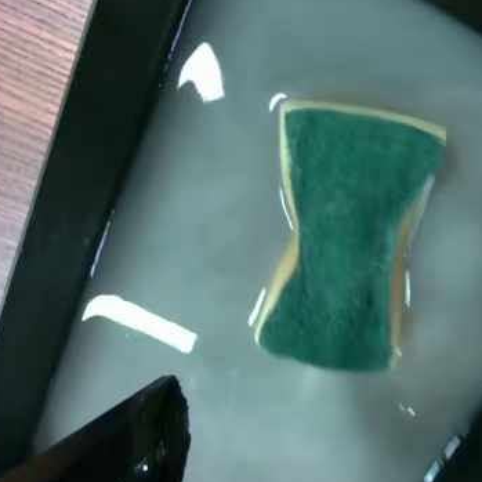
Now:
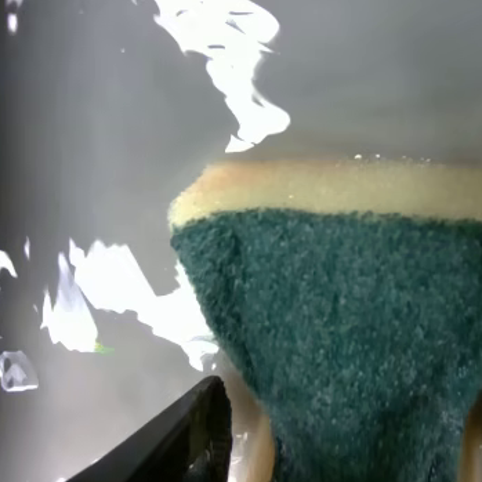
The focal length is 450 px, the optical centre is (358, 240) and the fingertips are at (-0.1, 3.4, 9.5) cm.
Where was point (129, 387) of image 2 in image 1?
[213, 224]
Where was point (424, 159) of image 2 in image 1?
[395, 112]
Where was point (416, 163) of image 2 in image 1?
[390, 110]
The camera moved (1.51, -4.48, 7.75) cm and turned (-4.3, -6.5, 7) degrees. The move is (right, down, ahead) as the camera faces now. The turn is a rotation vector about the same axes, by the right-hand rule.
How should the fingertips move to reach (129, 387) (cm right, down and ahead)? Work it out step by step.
In image 1: (213, 224)
Lens distortion: small
Without the rotation = (213, 224) rotated by (4.3, 6.5, -7) degrees = (264, 205)
Disparity in y = 205 - 387 = -182 px
Pixels from centre = 205 - 240 = -35 px
Depth = (focal length * move down - pixels from centre * move ahead) / disparity = (450 * (-4.48) - (-35) * 7.75) / (-182) = (-2016 - (-271.25)) / (-182) = -1744.75 / (-182) = 9.6 cm
Right of the camera = (x - centre x) * depth / focal length = (129 - 358) * 9.6 / 450 = -4.9 cm
Down from the camera = (y - centre y) * depth / focal length = (387 - 240) * 9.6 / 450 = 3.1 cm
From the fingertips = (right, down, depth) - fingertips = (-4.9, 3.1, 9.6) - (-0.1, 3.4, 9.5) = (-4.8, -0.3, 0.1) cm
Between the fingers? maybe
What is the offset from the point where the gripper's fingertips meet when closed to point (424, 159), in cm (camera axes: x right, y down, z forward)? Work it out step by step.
In image 1: (395, 112)
Lens distortion: small
Without the rotation = (395, 112) rotated by (4.3, 6.5, -7) degrees = (430, 66)
Disparity in y = 66 - 159 = -93 px
Pixels from centre = 66 - 240 = -174 px
Depth = (focal length * move down - pixels from centre * move ahead) / disparity = (450 * (-4.48) - (-174) * 7.75) / (-93) = (-2016 - (-1348.5)) / (-93) = -667.5 / (-93) = 7.2 cm
Right of the camera = (x - centre x) * depth / focal length = (424 - 358) * 7.2 / 450 = 1.1 cm
Down from the camera = (y - centre y) * depth / focal length = (159 - 240) * 7.2 / 450 = -1.3 cm
From the fingertips = (right, down, depth) - fingertips = (1.1, -1.3, 7.2) - (-0.1, 3.4, 9.5) = (1.2, -4.7, -2.3) cm
Between the fingers? no
